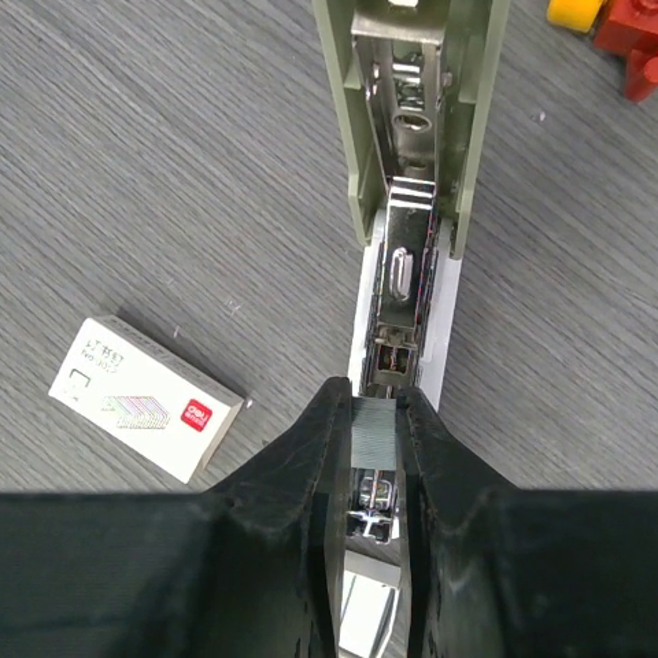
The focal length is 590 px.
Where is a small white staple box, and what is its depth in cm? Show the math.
Pixel: (129, 387)
Edges: (70, 348), (217, 443)
Size in pixels = sqrt((217 - 70)**2 + (443 - 348)**2) = 175 px
True size ~ 5.6 cm
Depth = focal length * true size / size in pixels = 590 * 5.6 / 175 = 18.9 cm
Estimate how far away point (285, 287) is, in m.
0.195
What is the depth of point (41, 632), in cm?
2.9
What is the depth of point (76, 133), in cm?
19.8
